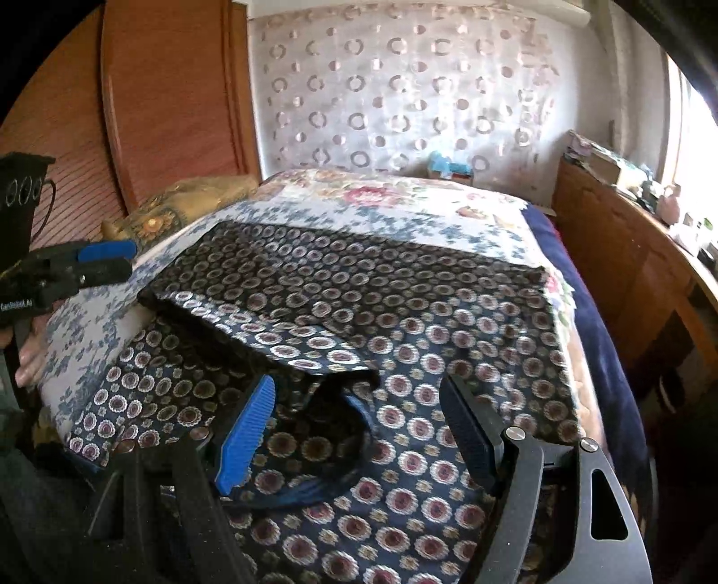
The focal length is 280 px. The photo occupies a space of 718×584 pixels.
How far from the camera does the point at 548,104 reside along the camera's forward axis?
1178 millimetres

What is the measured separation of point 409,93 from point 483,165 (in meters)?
0.727

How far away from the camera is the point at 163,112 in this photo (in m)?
0.636

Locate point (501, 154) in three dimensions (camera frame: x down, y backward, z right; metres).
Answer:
(-1.076, -1.558, 1.014)

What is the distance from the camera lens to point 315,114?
67.18 inches

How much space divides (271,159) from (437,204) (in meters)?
1.637

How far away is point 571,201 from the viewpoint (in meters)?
1.323

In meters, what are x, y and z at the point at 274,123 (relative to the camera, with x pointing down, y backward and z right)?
(-1.469, -1.805, -0.666)

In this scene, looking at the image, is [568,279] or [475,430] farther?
[568,279]

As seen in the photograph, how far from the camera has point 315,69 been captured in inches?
57.00

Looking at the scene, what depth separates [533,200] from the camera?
1.685m

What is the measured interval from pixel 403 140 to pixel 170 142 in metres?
1.533

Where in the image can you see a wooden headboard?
(171, 99)

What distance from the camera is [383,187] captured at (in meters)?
1.243

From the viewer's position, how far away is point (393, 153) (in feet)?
5.917

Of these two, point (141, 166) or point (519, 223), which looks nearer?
point (141, 166)

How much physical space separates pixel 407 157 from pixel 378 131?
0.283 m

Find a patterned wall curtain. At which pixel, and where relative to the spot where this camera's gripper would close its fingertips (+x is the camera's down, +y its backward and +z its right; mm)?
(404,90), offset (-1512, -1324, 312)

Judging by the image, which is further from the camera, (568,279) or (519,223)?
(519,223)
